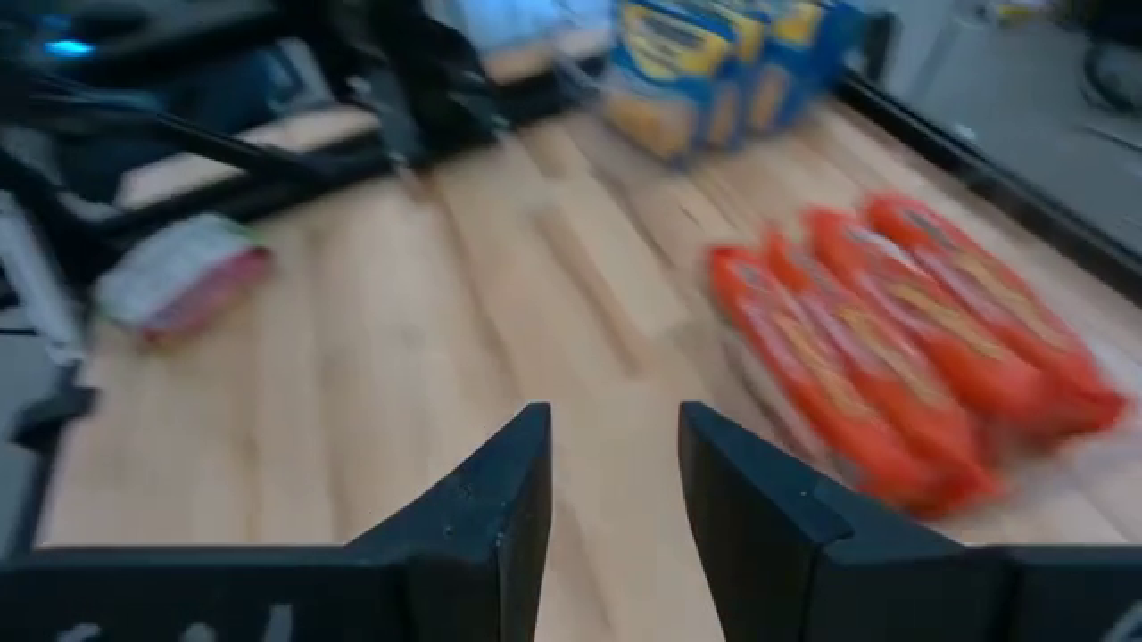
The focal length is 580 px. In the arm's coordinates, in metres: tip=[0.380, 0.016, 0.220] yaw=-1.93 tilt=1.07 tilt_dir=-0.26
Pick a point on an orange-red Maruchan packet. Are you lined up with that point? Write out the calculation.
Orange-red Maruchan packet: at (976, 277)
Going straight down, the gripper lands: below the image
Error right in the image ≈ 0.164 m
Error up in the image ≈ 0.136 m
Image right, in the arm's axes = (cos(yaw), sin(yaw)) = (cos(-1.93), sin(-1.93)) = (-0.352, -0.936)
Image up, in the arm's axes = (-sin(yaw), cos(yaw)) = (0.936, -0.352)
Move = error right × image right + error up × image up = 0.164 × (-0.352, -0.936) + 0.136 × (0.936, -0.352) = (0.070, -0.201) m
Goal = tip + move = (0.380, 0.016) + (0.070, -0.201) = (0.450, -0.185) m
Length of the move = √(0.070² + (-0.201)²) = 0.213 m
Lined up (within 0.02 m)? 0.213 ≥ 0.02, so no
